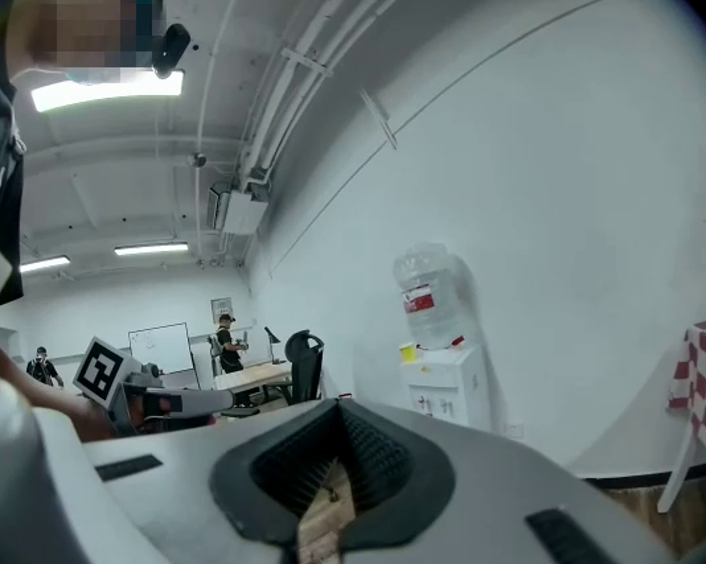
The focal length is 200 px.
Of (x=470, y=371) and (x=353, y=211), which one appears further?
(x=353, y=211)

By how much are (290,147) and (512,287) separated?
8.839 ft

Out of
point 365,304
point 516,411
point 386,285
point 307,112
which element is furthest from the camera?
point 307,112

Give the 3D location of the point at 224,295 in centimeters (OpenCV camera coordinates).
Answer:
(-275.1, 25.0, 380.3)

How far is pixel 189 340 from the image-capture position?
3.082 meters

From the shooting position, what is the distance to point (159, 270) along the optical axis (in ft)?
9.898

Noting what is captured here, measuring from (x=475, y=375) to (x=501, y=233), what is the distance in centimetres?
62.9

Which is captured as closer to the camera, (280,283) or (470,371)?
(470,371)

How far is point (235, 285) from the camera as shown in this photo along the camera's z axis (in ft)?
13.222

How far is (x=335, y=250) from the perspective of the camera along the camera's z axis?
5.595ft

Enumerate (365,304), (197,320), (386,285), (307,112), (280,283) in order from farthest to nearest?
(197,320) > (280,283) > (307,112) > (365,304) > (386,285)

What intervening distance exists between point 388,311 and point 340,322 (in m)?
0.560

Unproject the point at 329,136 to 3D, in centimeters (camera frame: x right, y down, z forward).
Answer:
(-19.9, -134.6, 163.7)

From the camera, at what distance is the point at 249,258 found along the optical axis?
3.947 metres

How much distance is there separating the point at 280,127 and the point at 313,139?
1.566ft

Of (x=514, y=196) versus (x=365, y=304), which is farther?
(x=365, y=304)

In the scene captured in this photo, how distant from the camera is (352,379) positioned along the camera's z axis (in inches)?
64.07

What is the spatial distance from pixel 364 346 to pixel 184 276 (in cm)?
402.8

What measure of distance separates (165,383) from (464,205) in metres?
4.651

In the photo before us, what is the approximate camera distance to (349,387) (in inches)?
65.34

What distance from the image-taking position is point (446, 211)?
965 mm

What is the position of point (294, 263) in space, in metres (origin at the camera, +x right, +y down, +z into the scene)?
(-0.703, -0.227, 2.338)

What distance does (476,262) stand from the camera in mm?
867
